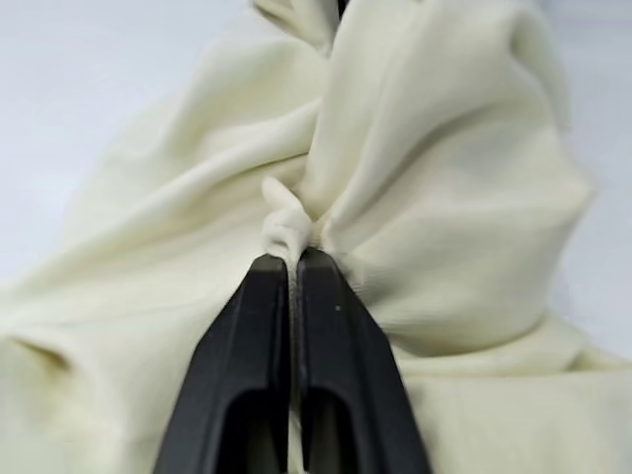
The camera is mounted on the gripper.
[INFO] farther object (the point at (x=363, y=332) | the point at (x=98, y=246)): point at (x=98, y=246)
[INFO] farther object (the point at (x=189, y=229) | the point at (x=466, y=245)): point at (x=189, y=229)
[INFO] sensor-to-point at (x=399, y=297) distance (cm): 8.4
